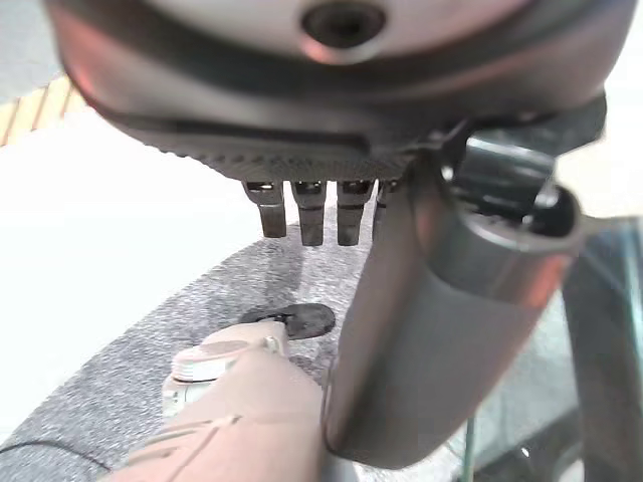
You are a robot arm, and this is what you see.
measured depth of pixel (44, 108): 0.553 m
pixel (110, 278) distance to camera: 0.543 m
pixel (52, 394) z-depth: 0.508 m
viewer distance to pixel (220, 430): 0.163 m
